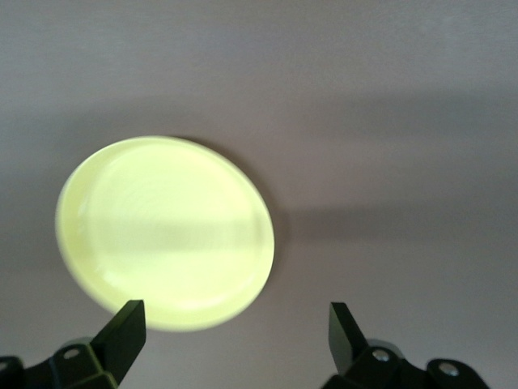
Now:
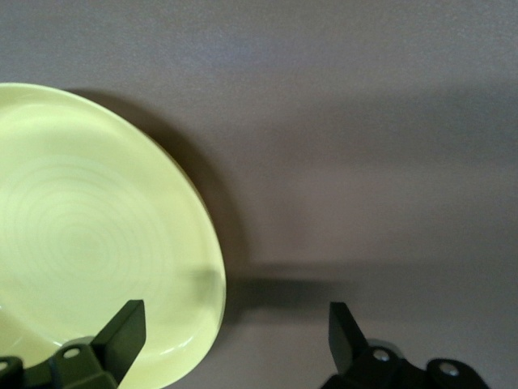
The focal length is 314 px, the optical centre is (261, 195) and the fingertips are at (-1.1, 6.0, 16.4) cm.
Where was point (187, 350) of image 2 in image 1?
[250, 286]
